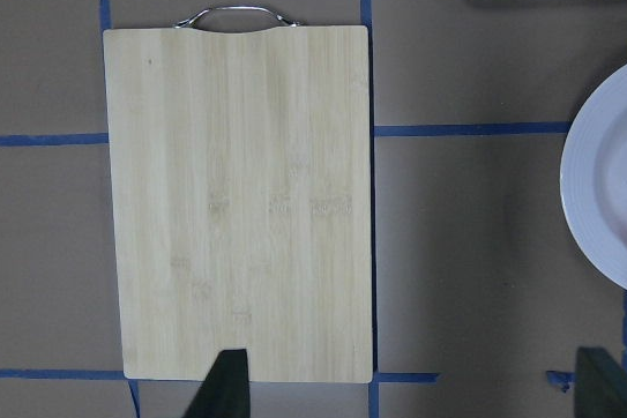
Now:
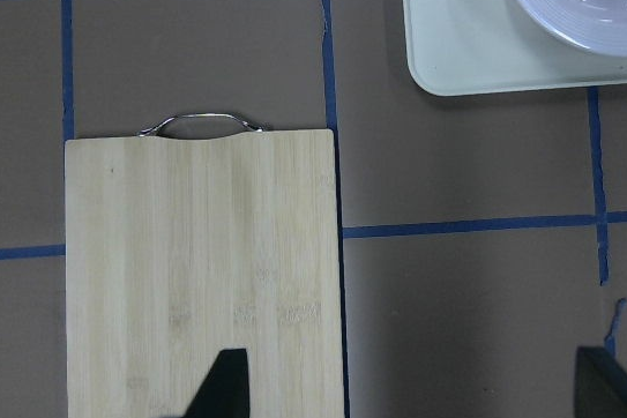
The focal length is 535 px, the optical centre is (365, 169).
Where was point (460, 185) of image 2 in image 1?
[493, 87]
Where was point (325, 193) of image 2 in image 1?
[358, 91]
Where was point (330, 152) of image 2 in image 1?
[364, 50]
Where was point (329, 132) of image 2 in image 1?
[364, 29]
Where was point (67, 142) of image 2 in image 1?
[105, 32]
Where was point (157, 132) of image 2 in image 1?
[193, 24]
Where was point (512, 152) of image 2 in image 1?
[549, 55]
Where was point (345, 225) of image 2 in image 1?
[377, 124]
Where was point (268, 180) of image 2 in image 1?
[302, 76]
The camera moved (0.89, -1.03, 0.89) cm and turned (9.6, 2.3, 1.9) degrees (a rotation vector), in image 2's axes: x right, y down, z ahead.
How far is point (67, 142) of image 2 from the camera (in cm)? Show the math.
Match in image 1: (105, 32)
Lens distortion: small
With the camera's turn undone = (105, 32) rotated by (-9.6, -2.3, -1.9) degrees = (82, 131)
Parallax in x = 82 − 67 = 15 px
Pixels from centre = 82 − 365 = -283 px
Depth = (focal length × move right − pixels from centre × move ahead) ÷ parallax = (535 × 0.89 − (-283) × 0.89) ÷ 15 = (476.15 − (-251.87)) ÷ 15 = 728.02 ÷ 15 = 48.5 cm
